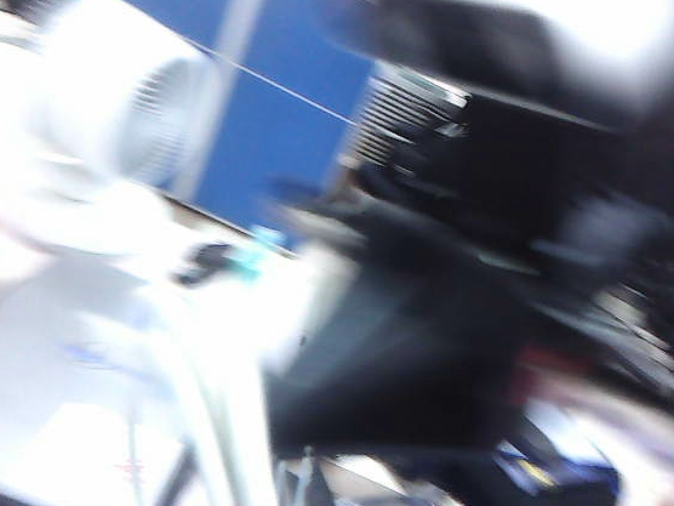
which is nearer, point (561, 255) or point (446, 477)
Answer:
point (561, 255)
Distance from camera to point (289, 118): does it exceed 600 cm? Yes or no?
Answer:
no
For this image, determine the depth of point (120, 466). Measure in centimeters.
Answer:
46.2
